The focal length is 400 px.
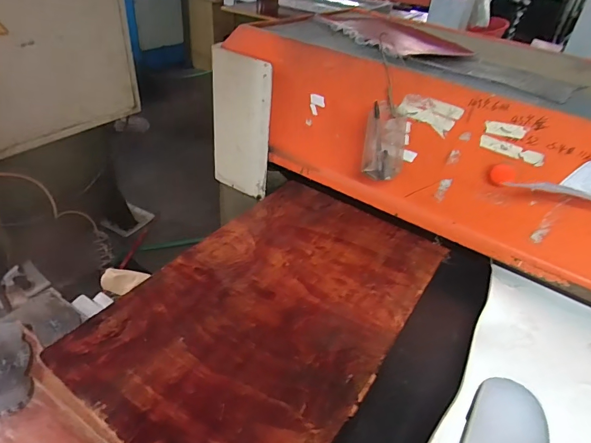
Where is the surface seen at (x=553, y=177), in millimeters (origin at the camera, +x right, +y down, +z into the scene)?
(397, -68, 613)

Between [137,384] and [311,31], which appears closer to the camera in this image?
[137,384]

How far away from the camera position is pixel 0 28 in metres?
1.130

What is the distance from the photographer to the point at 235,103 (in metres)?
0.908

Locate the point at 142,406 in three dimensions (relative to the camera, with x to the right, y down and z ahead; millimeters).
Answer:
(-207, 251, 539)

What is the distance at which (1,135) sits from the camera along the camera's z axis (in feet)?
4.082

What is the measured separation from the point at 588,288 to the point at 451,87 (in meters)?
0.390

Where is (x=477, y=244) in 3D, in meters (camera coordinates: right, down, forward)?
(0.328, 0.042, 0.719)

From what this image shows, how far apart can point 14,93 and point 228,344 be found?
1.149m

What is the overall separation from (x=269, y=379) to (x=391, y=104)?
0.507 meters

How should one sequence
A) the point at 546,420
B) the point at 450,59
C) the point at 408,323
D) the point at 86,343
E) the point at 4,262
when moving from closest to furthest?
the point at 546,420, the point at 86,343, the point at 408,323, the point at 450,59, the point at 4,262

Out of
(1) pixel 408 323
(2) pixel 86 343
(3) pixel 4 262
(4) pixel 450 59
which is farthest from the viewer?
(3) pixel 4 262

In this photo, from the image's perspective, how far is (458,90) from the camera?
0.639m

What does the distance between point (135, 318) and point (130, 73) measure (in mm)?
1190

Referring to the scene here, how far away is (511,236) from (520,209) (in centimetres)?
7.5

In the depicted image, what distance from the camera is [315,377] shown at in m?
0.585

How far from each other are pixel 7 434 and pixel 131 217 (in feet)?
5.170

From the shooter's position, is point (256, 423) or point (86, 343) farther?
point (86, 343)

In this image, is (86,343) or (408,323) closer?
(86,343)

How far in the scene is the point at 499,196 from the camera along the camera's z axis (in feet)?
2.197

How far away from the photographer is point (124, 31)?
1436mm

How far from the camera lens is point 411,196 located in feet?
2.525

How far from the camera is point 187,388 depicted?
0.564 metres
